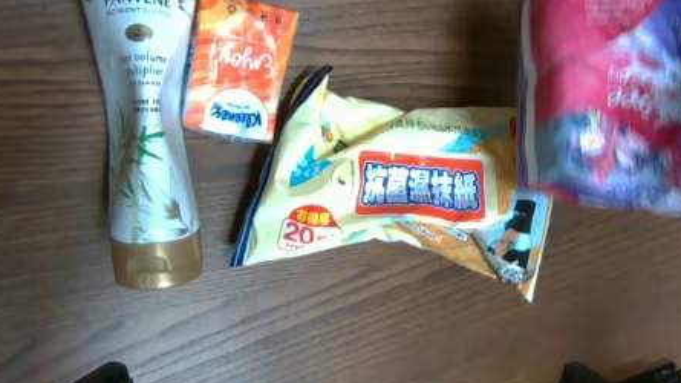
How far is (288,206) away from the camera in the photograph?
30.3cm

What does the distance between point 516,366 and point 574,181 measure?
0.852 ft

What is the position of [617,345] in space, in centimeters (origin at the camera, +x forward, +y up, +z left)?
(51.8, -16.3, -29.3)

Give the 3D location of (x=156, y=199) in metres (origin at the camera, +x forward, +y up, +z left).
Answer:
(0.247, -0.004, 0.092)

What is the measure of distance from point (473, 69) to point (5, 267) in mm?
325

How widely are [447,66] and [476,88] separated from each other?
0.099 ft

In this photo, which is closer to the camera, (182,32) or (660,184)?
(182,32)

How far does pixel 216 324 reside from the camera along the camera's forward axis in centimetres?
33.6

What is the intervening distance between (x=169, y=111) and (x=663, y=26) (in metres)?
0.259

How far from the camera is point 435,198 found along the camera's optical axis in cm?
31.6

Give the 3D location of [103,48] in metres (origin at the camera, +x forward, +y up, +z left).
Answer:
(0.246, 0.070, 0.117)

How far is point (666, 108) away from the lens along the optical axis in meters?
0.269

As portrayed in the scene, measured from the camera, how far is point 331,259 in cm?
35.8

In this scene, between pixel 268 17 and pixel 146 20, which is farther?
pixel 268 17

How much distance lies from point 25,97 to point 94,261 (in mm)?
99

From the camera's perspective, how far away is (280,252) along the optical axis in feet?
1.045

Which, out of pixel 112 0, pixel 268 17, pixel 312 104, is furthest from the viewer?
pixel 312 104

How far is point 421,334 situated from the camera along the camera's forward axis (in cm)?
41.0

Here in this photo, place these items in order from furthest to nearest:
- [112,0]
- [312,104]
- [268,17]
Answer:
[312,104] → [268,17] → [112,0]

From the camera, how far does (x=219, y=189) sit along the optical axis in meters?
0.313

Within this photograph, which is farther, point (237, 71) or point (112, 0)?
point (237, 71)

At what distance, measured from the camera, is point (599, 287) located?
0.481m

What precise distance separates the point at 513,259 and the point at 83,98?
28.0 cm
